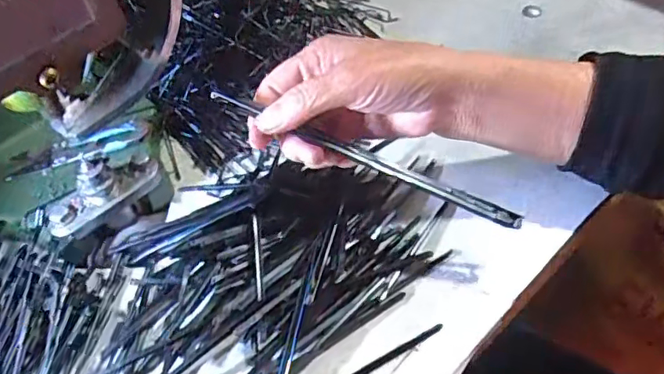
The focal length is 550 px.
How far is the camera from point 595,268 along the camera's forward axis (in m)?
0.62

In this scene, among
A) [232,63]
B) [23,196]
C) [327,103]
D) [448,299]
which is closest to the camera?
[327,103]

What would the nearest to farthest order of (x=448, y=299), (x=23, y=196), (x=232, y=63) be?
(x=448, y=299) → (x=23, y=196) → (x=232, y=63)

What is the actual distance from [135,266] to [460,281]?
20.6cm

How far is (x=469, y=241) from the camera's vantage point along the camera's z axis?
0.36 m

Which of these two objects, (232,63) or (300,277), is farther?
(232,63)

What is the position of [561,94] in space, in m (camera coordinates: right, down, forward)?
(0.132, -0.053, 0.325)

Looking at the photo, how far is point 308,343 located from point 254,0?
0.953ft

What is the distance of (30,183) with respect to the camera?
37.0 centimetres

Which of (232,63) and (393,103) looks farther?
(232,63)

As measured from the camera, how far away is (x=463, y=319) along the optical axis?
0.32m

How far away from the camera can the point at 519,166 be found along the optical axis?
388 mm

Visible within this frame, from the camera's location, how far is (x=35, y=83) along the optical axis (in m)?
0.25

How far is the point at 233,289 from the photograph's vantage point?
0.32 m

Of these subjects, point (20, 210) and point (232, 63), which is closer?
point (20, 210)

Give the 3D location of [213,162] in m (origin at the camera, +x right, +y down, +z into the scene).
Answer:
(-0.088, -0.018, 0.404)

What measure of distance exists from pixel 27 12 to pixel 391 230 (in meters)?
0.23

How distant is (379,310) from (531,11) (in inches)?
12.92

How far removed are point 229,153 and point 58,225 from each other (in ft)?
0.42

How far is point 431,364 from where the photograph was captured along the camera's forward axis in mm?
307

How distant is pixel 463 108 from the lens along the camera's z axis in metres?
0.32

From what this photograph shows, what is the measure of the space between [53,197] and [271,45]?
19.7cm

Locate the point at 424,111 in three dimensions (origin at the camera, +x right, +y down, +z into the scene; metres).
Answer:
(0.052, -0.043, 0.320)
